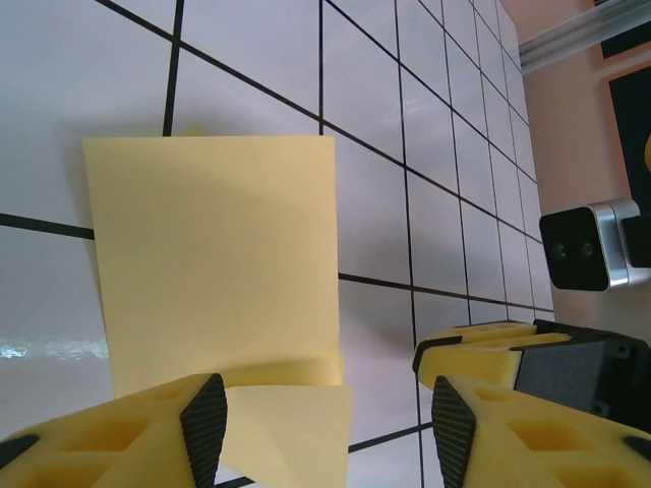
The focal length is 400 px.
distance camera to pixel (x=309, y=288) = 7in
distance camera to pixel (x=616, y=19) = 26in
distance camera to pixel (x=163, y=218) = 6in
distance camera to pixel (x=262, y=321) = 7in
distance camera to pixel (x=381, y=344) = 11in
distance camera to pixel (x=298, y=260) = 7in
